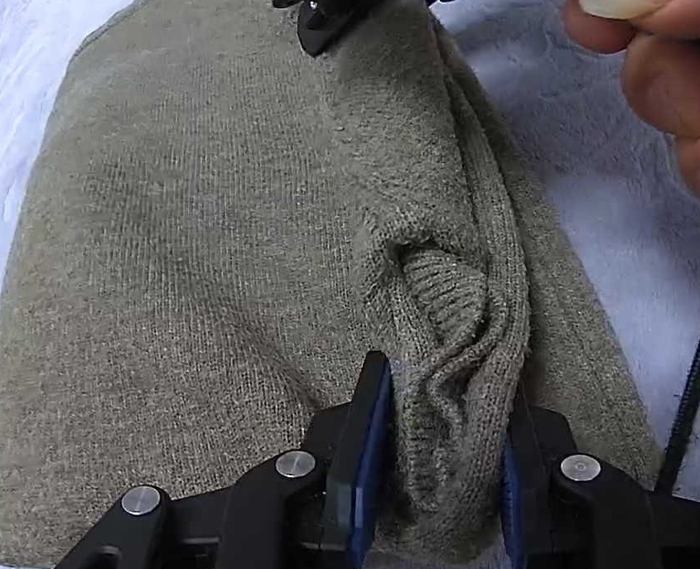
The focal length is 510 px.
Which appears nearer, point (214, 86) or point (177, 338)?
point (177, 338)

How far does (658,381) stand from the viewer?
10.3cm

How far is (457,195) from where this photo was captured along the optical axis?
4.50 inches

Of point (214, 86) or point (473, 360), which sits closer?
point (473, 360)

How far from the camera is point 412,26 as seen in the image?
5.23 inches

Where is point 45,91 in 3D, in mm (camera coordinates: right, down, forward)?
(-197, -112, 265)

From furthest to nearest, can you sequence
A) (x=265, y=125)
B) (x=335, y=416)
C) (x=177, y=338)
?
(x=265, y=125) > (x=177, y=338) > (x=335, y=416)

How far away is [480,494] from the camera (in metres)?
0.089

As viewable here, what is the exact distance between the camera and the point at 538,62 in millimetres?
143

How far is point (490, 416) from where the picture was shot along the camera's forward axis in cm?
9.1

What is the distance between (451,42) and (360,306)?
0.092m

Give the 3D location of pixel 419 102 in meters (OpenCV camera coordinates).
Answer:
(0.017, -0.047, 0.125)

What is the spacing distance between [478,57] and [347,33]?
0.044m

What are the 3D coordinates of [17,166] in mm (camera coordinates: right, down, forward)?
(-198, -62, 250)

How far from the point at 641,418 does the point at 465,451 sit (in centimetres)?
4.5

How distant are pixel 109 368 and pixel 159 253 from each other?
0.108 ft

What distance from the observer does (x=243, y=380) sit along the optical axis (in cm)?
11.4

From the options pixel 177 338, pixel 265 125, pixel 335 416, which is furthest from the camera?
pixel 265 125

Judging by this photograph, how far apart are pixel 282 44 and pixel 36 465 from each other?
0.499 feet

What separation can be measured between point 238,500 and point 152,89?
0.147 metres

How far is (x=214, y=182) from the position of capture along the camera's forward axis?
0.140 m

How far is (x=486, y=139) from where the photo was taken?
128 mm

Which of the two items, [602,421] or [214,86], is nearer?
[602,421]
